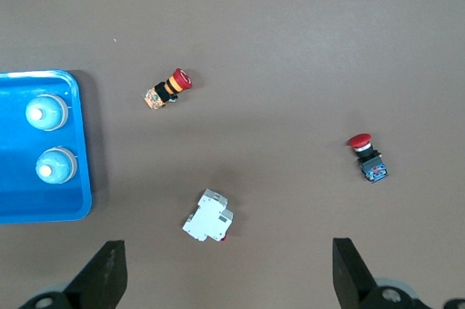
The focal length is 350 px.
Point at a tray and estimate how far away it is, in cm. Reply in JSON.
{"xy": [6, 193], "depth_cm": 64.2}
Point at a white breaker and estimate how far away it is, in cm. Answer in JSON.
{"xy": [210, 221], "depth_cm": 59.6}
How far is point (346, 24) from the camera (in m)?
0.581
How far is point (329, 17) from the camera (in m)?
0.580
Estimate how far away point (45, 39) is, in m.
0.606
